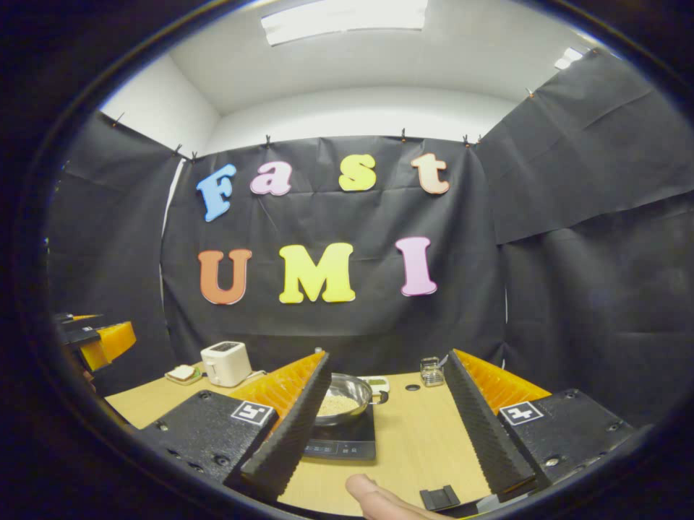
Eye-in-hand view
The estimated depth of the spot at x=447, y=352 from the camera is 91 centimetres.
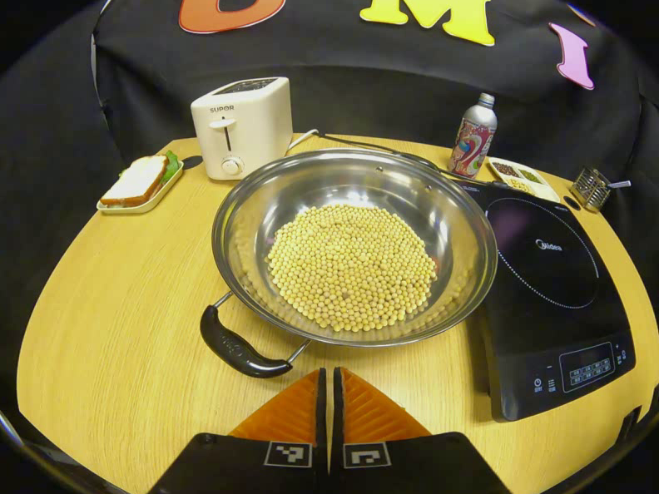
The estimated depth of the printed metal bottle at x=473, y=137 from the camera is 36 centimetres.
